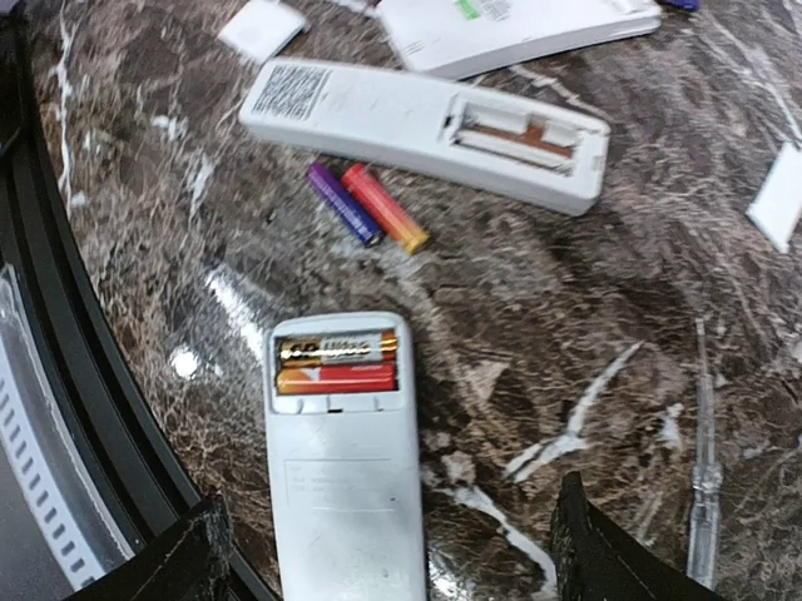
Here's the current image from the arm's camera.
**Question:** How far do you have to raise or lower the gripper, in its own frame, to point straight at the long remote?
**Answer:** Roughly 8.4 cm up.

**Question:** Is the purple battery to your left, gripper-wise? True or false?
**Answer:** True

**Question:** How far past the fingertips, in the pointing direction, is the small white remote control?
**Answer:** 3.4 cm or so.

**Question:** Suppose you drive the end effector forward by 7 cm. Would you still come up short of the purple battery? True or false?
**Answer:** True

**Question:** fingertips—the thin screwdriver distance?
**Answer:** That's about 13.0 cm.

